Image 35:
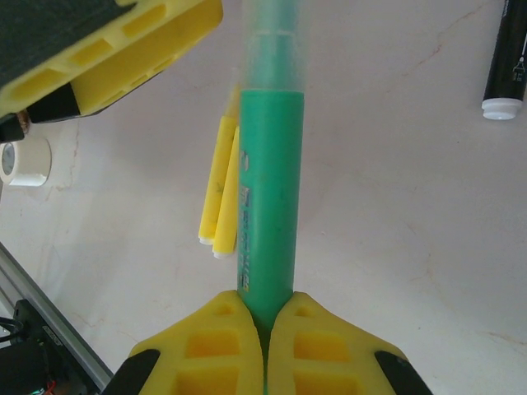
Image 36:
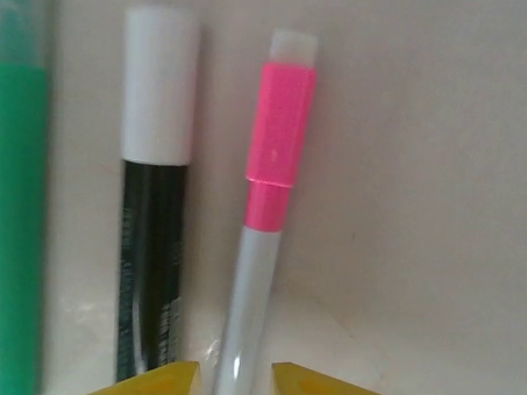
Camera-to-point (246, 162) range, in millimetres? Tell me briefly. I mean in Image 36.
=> Depth: 107 mm.
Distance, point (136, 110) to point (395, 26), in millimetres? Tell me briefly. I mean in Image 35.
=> About 240 mm, straight-line.
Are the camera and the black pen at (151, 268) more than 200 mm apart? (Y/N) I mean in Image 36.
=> N.
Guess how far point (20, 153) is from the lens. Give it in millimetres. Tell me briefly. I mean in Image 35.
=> About 395 mm from the camera.
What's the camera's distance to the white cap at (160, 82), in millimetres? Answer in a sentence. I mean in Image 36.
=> The white cap at (160, 82) sits about 93 mm away.
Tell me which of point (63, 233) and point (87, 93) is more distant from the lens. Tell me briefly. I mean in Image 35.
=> Farther: point (63, 233)
